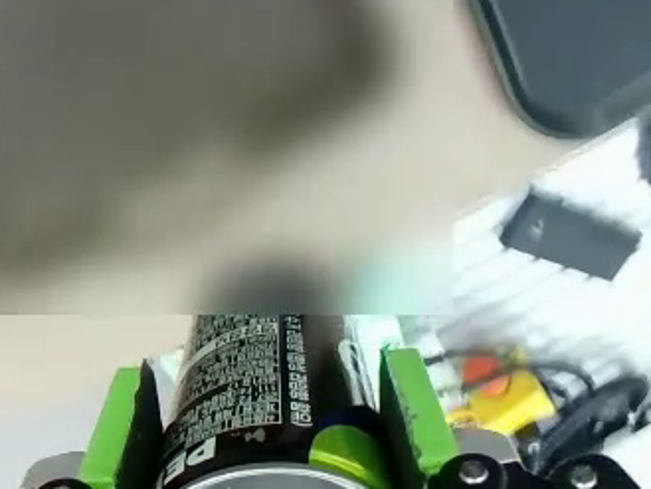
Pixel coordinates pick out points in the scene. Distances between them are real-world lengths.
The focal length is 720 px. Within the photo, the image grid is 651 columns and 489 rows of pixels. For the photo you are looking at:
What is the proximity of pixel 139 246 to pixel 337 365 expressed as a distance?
28.1cm

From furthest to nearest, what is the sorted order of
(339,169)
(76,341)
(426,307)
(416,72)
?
(426,307) > (76,341) > (339,169) > (416,72)

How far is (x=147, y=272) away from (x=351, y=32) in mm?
189

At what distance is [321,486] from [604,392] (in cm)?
74.6

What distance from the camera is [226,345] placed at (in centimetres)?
16.4

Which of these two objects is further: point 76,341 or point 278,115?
point 76,341

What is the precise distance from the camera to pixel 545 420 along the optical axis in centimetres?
71.7

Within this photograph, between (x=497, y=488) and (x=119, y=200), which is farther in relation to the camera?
(x=119, y=200)

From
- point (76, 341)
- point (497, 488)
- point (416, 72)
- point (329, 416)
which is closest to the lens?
point (497, 488)

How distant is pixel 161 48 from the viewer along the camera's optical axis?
34.9 cm

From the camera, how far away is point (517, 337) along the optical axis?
744 mm

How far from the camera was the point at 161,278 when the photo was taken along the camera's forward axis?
1.421 feet

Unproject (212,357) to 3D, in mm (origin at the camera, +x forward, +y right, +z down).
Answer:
(161, -25, 26)

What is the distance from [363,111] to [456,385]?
0.40 metres

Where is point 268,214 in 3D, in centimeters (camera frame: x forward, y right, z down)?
(41.7, -3.3, -1.7)

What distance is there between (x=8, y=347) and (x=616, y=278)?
59.0cm

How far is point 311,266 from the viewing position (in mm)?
447

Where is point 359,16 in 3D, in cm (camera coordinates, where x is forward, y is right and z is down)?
(35.8, 1.9, -11.7)

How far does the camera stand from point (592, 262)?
679 millimetres

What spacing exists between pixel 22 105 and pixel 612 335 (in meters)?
0.68

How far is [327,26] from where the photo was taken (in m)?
0.36

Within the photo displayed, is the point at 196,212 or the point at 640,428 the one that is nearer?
the point at 196,212

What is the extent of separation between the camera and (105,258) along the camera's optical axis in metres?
0.42
